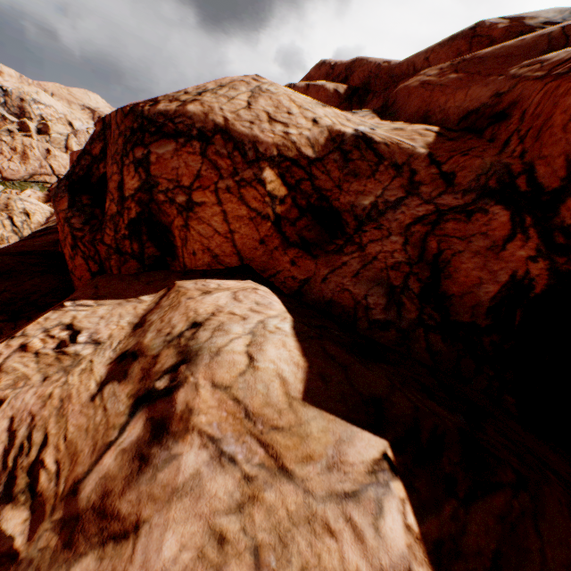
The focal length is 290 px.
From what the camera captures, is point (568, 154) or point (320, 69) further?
point (320, 69)

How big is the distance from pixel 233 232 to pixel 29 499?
690 centimetres

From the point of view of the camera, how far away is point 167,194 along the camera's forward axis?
8797 mm

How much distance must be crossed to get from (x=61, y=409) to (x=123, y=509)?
2469mm

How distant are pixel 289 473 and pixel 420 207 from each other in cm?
746

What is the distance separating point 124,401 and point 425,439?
15.9ft

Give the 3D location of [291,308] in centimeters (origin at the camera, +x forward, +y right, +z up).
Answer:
(691, 14, -55)

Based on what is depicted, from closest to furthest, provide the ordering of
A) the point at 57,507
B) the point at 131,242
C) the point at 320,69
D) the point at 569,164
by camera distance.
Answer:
the point at 57,507
the point at 569,164
the point at 131,242
the point at 320,69

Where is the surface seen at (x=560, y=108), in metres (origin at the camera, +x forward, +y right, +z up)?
(6.41, 6.18, 3.98)

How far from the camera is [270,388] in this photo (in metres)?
4.64

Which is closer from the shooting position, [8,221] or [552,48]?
[552,48]

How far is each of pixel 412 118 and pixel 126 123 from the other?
11308 mm

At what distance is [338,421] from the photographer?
4316mm

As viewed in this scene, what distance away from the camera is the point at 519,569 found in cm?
338

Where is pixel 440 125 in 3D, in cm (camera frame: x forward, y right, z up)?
(1009, 547, 566)

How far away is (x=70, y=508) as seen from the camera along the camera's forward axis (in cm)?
375

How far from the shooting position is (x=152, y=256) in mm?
9531

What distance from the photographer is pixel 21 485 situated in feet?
13.6

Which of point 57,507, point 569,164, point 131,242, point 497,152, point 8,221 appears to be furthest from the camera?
point 8,221

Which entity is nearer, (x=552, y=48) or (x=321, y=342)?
(x=321, y=342)

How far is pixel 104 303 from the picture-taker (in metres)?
7.95

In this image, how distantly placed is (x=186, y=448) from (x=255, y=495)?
1.12 meters

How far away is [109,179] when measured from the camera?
10188mm
